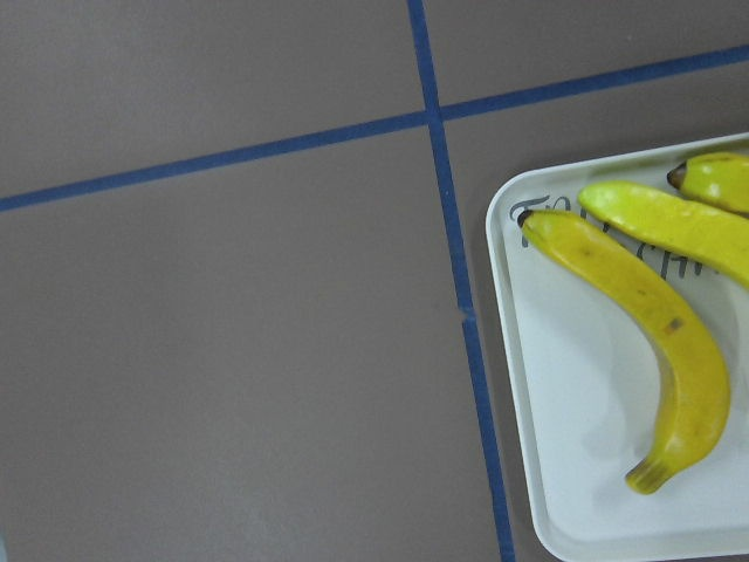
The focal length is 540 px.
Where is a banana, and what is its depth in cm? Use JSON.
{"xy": [714, 178], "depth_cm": 31.5}
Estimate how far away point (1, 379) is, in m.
0.425
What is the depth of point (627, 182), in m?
0.325
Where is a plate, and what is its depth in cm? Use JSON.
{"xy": [581, 362], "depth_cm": 36.0}
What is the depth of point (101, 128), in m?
0.393
